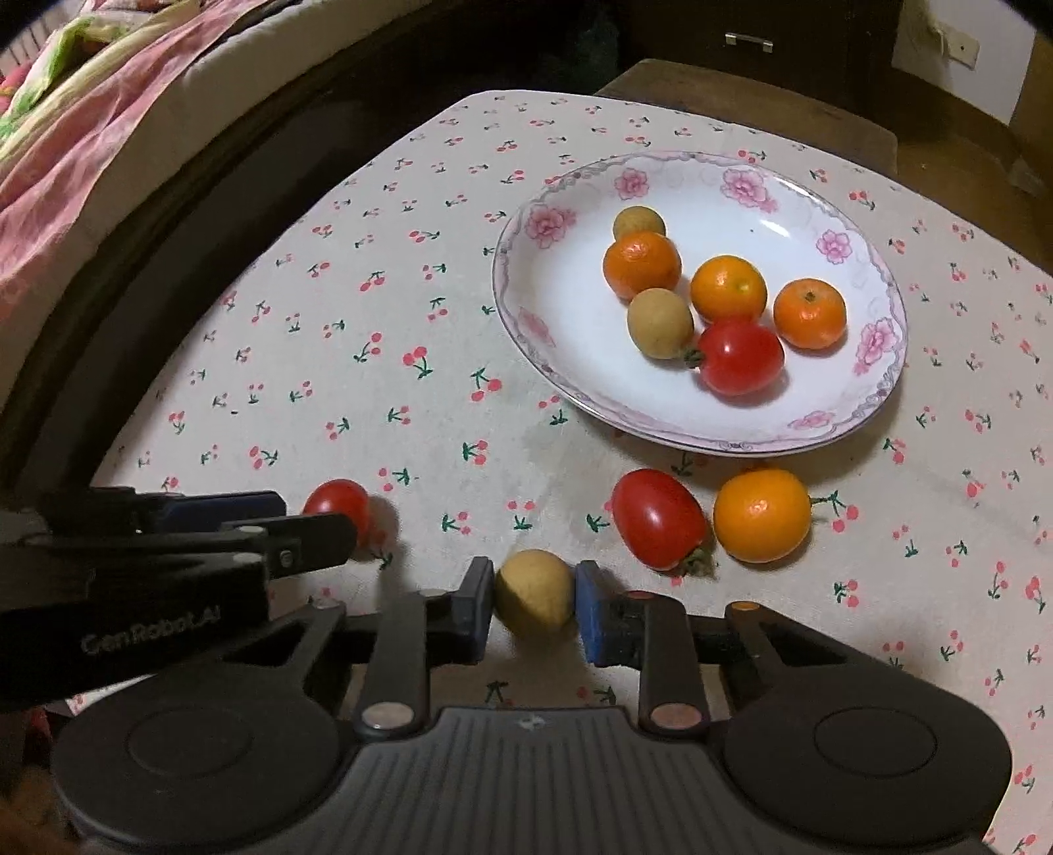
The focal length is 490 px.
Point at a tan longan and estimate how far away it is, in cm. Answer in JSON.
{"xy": [534, 592], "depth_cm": 13.1}
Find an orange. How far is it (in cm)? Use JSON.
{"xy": [762, 515], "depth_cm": 14.6}
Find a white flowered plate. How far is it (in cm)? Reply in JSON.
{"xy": [547, 316], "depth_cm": 20.6}
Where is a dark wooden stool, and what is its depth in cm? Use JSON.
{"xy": [757, 93], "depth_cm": 33.6}
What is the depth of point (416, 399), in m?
0.22
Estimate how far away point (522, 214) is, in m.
0.21
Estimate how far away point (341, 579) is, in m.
0.19
